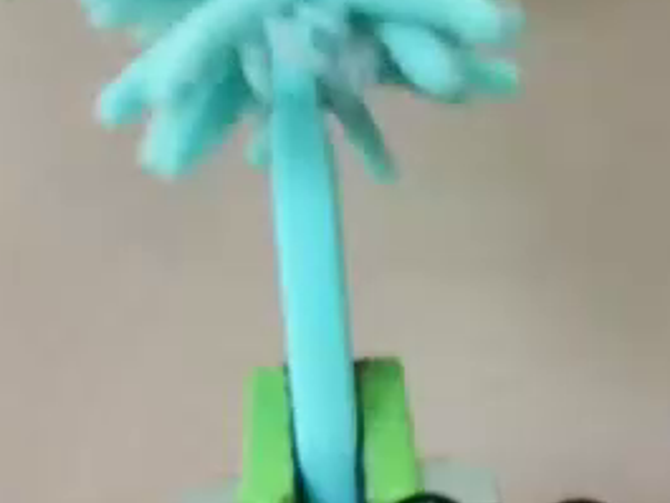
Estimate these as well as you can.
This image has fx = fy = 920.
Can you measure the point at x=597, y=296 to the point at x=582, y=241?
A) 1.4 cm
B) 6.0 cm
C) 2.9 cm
C)
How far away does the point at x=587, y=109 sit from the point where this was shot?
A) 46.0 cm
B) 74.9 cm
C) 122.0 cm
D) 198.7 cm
A)
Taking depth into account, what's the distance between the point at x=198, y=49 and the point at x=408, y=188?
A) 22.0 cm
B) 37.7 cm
B)
